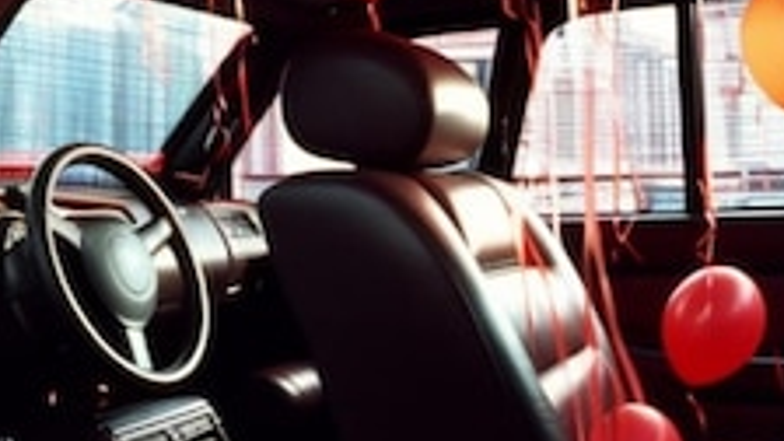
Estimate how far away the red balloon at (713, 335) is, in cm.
267.2
